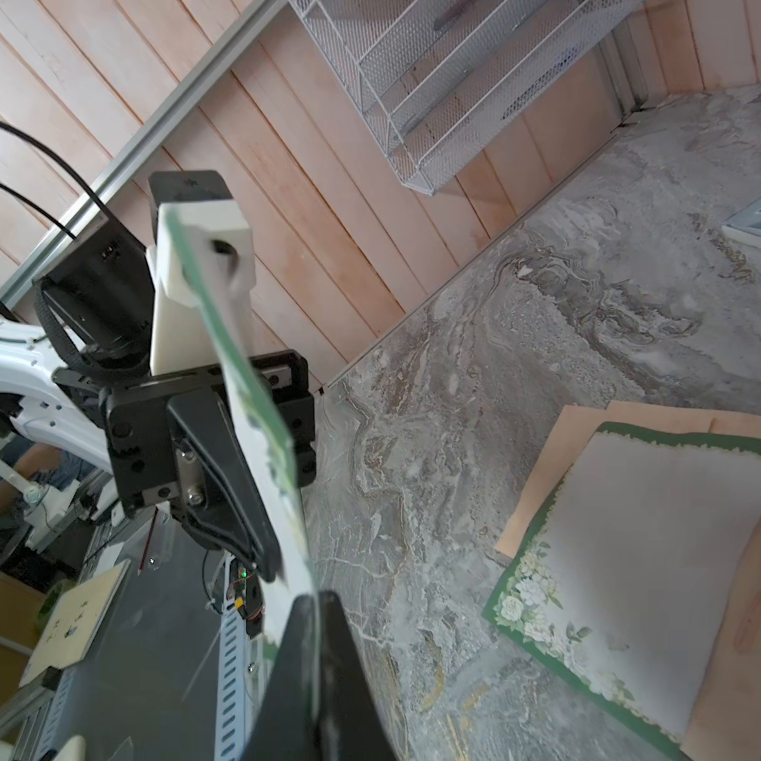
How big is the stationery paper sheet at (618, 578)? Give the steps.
Physical span ≈ 17.3 cm
Edge pixels: (579, 687), (671, 434)
Span in the image = sqrt((671 - 579)^2 + (687 - 434)^2) = 269 px
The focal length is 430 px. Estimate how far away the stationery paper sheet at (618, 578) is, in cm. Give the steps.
Depth = focal length * physical span / span in the image = 430 * 17.3 / 269 = 27.7 cm
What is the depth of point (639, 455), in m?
0.305
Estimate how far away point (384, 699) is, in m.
0.338
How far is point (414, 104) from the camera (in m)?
0.574
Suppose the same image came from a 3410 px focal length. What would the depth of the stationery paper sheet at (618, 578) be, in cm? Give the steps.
Depth = focal length * physical span / span in the image = 3410 * 17.3 / 269 = 219.3 cm
